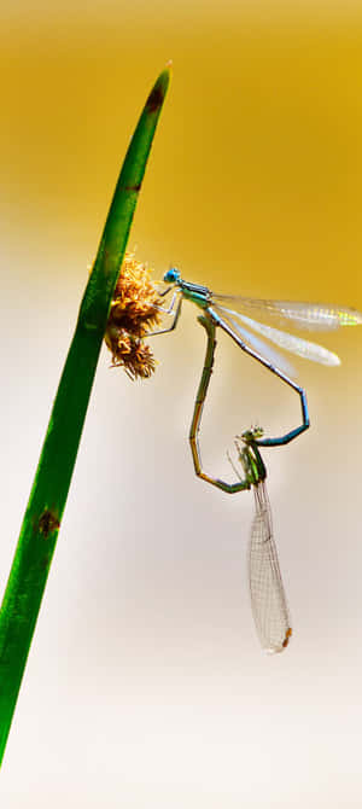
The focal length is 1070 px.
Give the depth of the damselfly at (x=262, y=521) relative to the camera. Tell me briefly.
5.2 in.
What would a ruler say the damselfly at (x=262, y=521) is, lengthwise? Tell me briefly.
Approximately 1.7 in.
